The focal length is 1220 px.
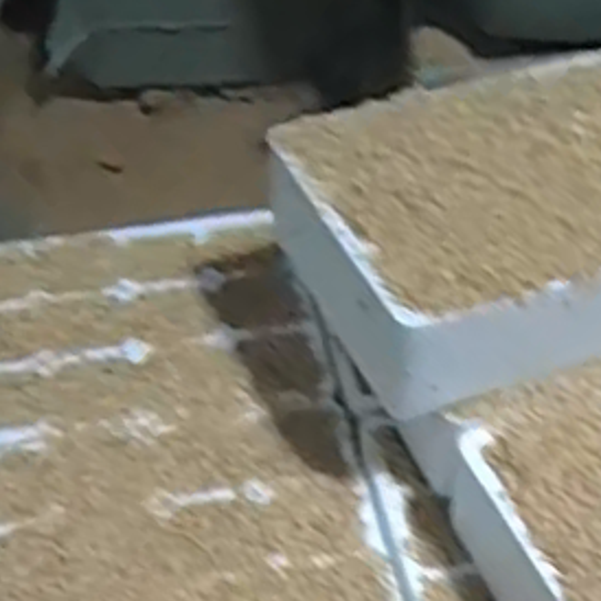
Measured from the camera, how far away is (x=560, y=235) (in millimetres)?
644

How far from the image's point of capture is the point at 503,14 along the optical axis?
1574mm

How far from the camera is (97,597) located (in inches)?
25.46

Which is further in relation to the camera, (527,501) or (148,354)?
(148,354)

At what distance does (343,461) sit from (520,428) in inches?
4.86

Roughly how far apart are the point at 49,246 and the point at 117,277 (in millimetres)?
55

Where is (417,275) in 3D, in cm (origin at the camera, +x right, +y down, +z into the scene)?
(6.0, -1.2, 62.2)

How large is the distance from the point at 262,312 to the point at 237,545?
18.6 centimetres

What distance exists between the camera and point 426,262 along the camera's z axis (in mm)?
628

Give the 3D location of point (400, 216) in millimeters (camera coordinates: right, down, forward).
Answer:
(54, -45, 661)

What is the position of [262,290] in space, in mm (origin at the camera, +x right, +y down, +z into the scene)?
(-26, -6, 826)

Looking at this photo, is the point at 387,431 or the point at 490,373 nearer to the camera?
the point at 490,373

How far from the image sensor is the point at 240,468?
2.353ft

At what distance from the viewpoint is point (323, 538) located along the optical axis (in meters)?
0.682

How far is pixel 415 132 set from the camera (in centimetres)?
70.9

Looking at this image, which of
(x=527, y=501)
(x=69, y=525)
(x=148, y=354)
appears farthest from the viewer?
(x=148, y=354)

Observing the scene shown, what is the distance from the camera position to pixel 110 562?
0.664m

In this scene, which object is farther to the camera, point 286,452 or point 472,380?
point 286,452

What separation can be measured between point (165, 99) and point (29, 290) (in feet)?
4.762

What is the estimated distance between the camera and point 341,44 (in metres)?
2.067

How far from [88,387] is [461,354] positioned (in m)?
0.260

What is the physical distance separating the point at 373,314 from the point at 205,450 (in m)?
0.157

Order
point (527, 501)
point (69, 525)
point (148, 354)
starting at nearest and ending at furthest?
point (527, 501) → point (69, 525) → point (148, 354)
